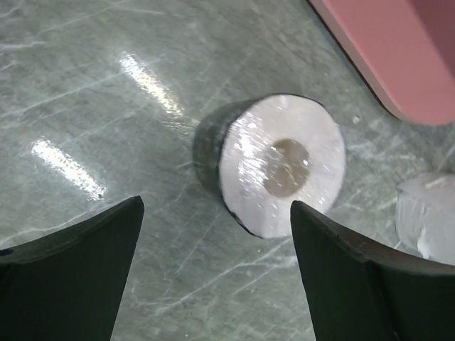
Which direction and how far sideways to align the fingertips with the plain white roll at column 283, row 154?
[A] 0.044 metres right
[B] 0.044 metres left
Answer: A
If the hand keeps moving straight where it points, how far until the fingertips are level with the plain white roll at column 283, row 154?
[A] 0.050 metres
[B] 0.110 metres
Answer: A
